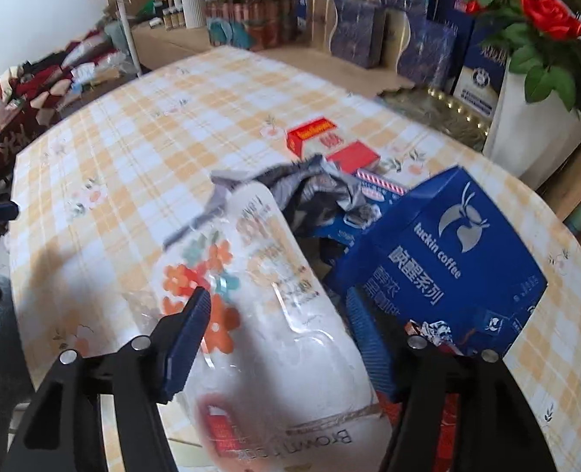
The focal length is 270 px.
Which is further off, pixel (320, 357) or pixel (339, 10)? Answer: pixel (339, 10)
From where this photo was taken, how far away is pixel (393, 272)? Answer: 0.157 m
What's the camera depth reading for pixel (223, 310)? Answer: 0.133 m
Depth of pixel (114, 279) from the viewer? Answer: 0.195 m
Report the depth value at pixel (370, 167). Answer: 0.250 m
How far away does pixel (150, 87) sit from the point where this was shot? Answer: 0.392 m
